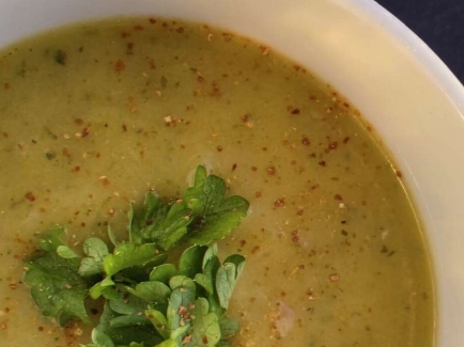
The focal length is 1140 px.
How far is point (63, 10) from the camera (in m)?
0.256
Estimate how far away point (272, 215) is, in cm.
26.8
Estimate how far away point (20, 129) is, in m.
0.262
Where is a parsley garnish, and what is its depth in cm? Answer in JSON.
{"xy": [149, 286], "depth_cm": 25.1}
